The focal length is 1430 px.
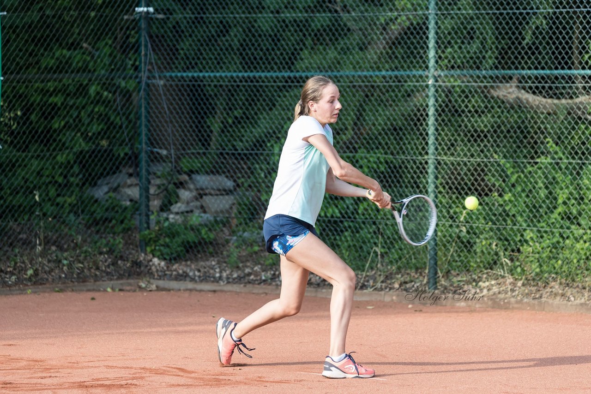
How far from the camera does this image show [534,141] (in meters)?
15.6

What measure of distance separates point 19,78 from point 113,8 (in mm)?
1704

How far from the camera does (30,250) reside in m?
15.4

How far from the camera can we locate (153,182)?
55.9ft

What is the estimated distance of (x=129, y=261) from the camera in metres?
16.3

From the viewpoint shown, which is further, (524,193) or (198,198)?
(198,198)

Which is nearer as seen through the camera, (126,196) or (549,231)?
(549,231)

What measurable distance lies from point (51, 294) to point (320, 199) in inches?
258

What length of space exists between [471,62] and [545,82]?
2.77ft

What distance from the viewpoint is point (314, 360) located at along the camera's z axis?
953cm

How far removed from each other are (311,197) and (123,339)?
9.46 ft

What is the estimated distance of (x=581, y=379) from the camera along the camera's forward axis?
339 inches

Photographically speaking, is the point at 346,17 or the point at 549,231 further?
the point at 346,17

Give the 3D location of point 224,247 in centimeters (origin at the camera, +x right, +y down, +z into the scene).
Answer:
(-83, 58, 1658)

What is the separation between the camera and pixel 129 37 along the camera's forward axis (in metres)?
16.8

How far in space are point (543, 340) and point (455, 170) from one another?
426 centimetres

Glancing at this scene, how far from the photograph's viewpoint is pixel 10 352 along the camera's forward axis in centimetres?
991

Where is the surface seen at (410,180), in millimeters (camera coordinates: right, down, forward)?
(1235, -181, 15344)

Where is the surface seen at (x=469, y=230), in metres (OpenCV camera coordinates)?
(1.81, 0.35, 14.84)

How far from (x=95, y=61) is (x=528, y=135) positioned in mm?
5081

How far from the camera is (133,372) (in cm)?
873
